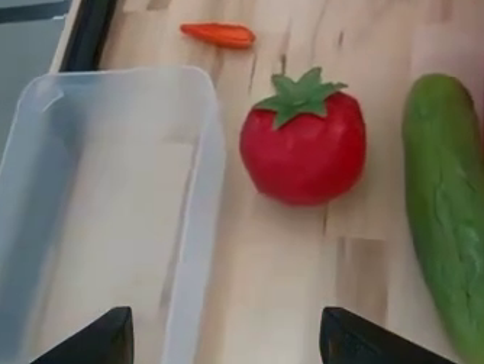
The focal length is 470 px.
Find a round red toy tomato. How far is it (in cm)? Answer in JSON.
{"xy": [302, 129], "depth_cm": 23.3}
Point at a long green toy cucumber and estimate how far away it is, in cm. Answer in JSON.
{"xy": [462, 224], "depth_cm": 21.7}
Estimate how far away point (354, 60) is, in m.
0.305
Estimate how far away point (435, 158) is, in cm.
23.3
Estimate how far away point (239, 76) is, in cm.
32.9
